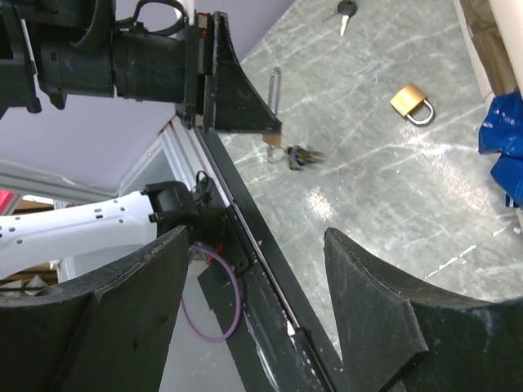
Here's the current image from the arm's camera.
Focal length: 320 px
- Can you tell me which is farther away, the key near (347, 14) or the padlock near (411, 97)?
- The key
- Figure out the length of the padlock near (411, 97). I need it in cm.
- 5.7 cm
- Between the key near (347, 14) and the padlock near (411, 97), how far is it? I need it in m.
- 0.196 m
